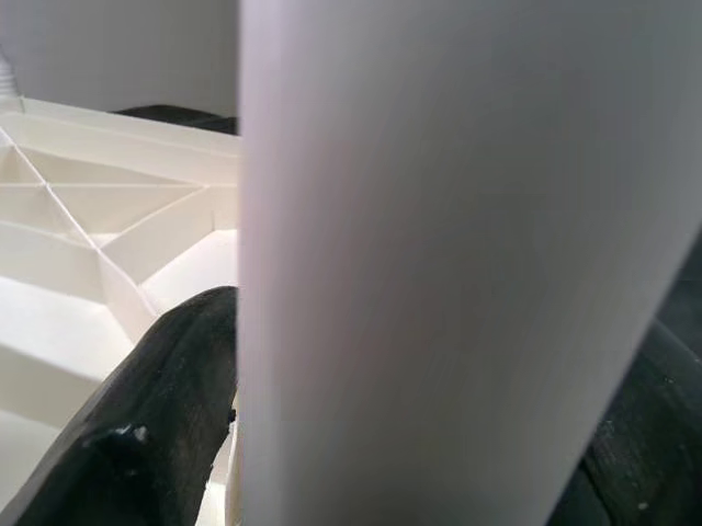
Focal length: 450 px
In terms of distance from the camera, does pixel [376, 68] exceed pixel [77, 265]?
No.
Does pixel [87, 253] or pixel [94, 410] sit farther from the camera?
Pixel [87, 253].
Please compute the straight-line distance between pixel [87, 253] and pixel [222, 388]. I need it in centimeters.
21.0 centimeters.
